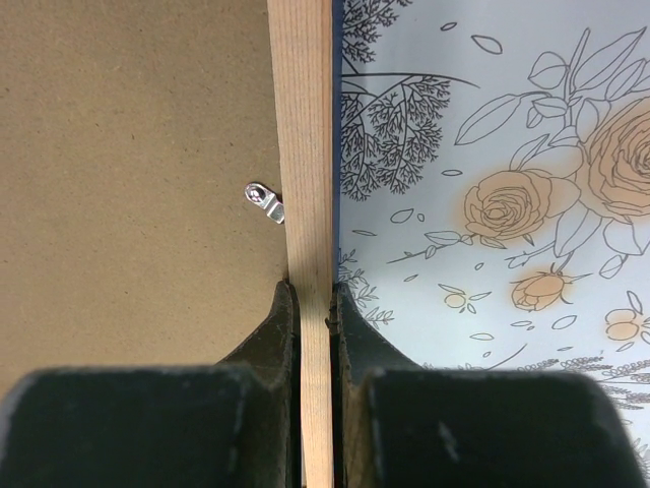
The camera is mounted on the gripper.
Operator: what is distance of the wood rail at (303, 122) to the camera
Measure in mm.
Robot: 118 mm
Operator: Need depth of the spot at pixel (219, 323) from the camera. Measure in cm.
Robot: 17.4 cm
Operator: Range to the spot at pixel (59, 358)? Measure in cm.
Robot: 19.4 cm
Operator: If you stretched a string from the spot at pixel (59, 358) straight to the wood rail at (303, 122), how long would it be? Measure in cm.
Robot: 17.2 cm
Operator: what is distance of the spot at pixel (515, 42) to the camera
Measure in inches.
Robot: 4.0 in
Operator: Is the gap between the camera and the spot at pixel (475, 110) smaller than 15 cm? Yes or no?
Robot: Yes
